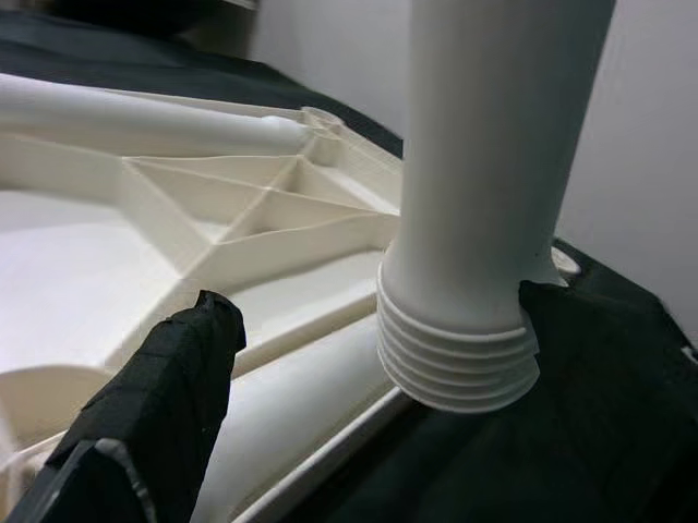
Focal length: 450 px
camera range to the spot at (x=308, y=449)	15 cm.
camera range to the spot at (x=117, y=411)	6 cm.
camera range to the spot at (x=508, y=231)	11 cm.
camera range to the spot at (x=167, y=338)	8 cm.
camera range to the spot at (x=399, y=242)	12 cm.
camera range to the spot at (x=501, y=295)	11 cm.
